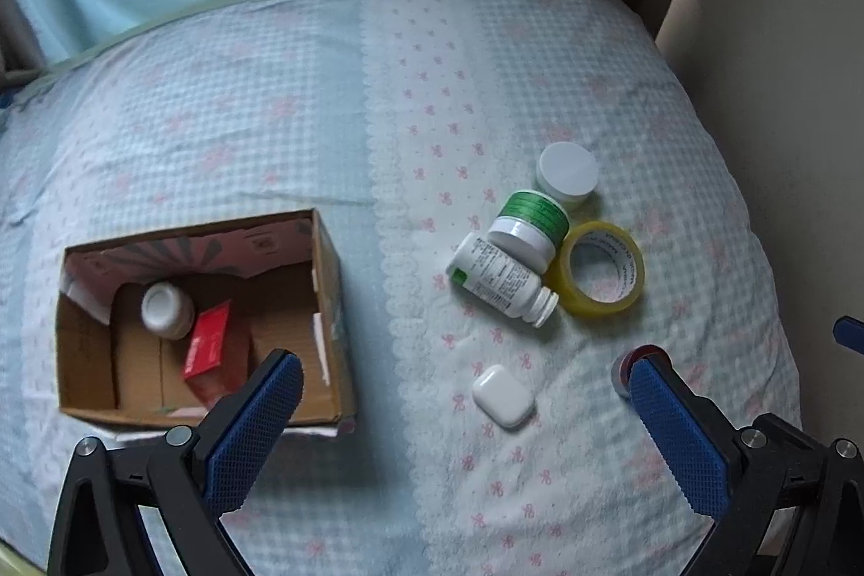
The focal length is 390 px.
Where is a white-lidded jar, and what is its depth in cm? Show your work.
Pixel: (529, 229)
Edges: (513, 256), (549, 197)
Size in the image = sqrt((549 - 513)**2 + (256 - 197)**2) = 69 px
Physical size ~ 6.5 cm
Depth = focal length * physical size / size in the image = 390 * 6.5 / 69 = 36.7 cm
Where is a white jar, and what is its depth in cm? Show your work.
Pixel: (491, 275)
Edges: (456, 252), (550, 314)
Size in the image = sqrt((550 - 456)**2 + (314 - 252)**2) = 113 px
Physical size ~ 10.4 cm
Depth = focal length * physical size / size in the image = 390 * 10.4 / 113 = 35.9 cm
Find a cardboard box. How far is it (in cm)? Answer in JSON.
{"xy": [276, 266], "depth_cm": 35.5}
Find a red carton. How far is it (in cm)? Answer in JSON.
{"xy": [220, 340], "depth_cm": 26.4}
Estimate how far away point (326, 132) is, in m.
0.428
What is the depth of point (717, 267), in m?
0.418
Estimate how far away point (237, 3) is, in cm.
50.0
